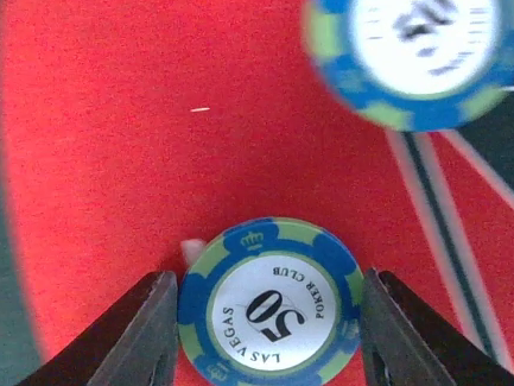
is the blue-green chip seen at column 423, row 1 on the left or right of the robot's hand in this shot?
right

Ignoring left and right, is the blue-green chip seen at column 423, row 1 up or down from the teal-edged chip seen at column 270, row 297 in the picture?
up

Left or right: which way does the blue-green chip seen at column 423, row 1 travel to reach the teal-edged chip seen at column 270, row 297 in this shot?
left

